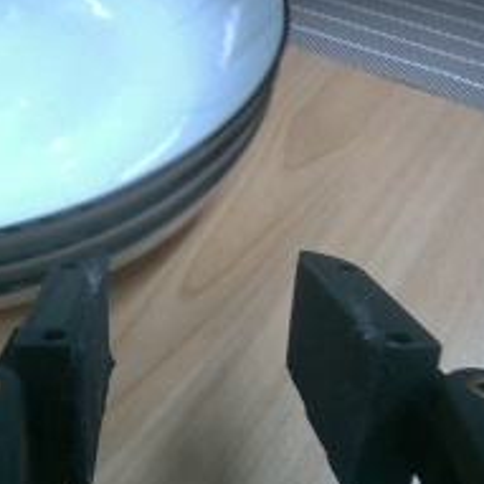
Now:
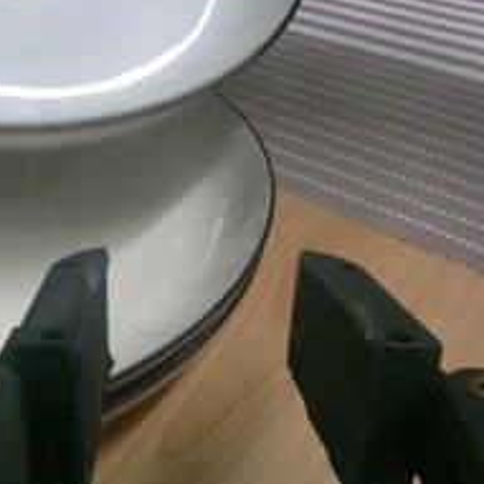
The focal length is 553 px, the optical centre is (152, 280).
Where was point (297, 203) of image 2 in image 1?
[303, 55]
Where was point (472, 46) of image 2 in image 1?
out of view
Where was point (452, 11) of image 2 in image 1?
out of view
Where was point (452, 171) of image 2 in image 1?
[461, 13]
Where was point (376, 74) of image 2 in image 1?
out of view
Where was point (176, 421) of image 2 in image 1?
[195, 264]
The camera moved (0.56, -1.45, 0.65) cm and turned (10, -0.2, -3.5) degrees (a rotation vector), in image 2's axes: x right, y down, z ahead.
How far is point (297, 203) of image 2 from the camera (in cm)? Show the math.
Same point in image 1: (303, 55)
Lens distortion: small
With the camera's turn undone = (303, 55) rotated by (-10, 0.2, 3.5) degrees = (307, 170)
Disparity in y = 170 - 203 = -33 px
Pixels from centre = 170 - 280 = -110 px
Depth = (focal length * move down - pixels from centre * move ahead) / disparity = (553 * (-1.45) - (-110) * 0.65) / (-33) = (-801.85 - (-71.5)) / (-33) = -730.35 / (-33) = 22.1 cm
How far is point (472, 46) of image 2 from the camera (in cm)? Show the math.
Same point in image 1: out of view, so can't triangulate
Depth ≈ 31.5 cm
